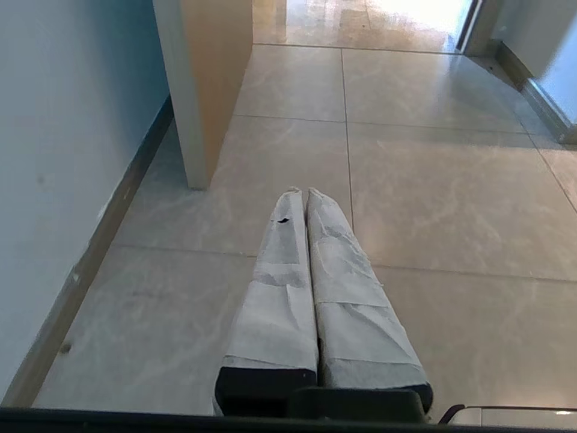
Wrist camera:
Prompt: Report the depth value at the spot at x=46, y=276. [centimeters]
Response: around 74.5cm

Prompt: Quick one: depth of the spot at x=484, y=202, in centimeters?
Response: around 115.5cm

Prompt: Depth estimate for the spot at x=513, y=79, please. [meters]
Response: around 1.684m

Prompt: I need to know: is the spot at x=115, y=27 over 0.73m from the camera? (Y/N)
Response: Y

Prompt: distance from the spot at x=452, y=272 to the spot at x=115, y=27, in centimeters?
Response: around 102.5cm

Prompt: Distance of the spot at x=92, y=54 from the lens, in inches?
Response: around 33.5in

